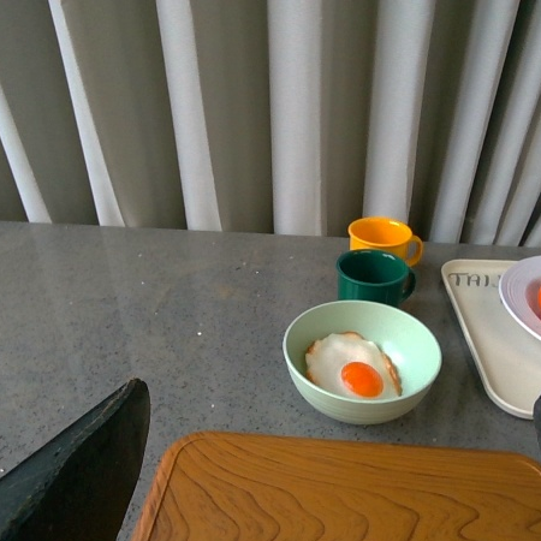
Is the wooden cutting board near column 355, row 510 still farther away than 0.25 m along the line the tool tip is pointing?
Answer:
no
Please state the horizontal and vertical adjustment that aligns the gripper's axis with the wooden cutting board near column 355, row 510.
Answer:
right: 3.2 cm and down: 21.4 cm
